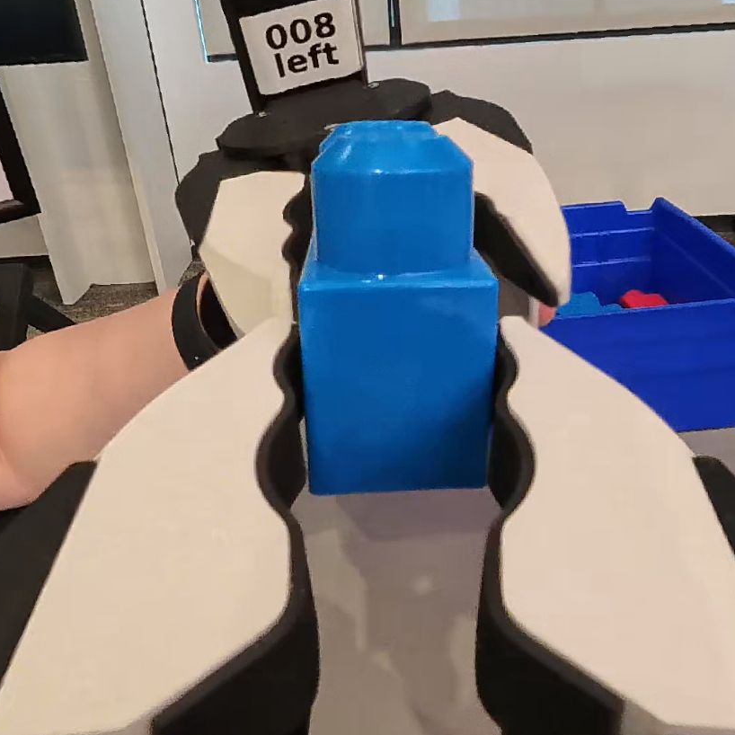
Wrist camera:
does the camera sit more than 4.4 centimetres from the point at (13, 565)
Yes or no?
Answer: Yes
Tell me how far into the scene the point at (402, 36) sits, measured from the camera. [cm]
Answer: The distance from the camera to the point at (402, 36) is 268.4 centimetres.
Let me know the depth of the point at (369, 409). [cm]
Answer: The image puts the point at (369, 409) at a depth of 11.9 centimetres.
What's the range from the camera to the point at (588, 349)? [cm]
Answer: Seen from the camera, the point at (588, 349) lies at a depth of 43.5 centimetres.
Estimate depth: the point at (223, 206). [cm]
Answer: The estimated depth of the point at (223, 206) from the camera is 20.3 centimetres.
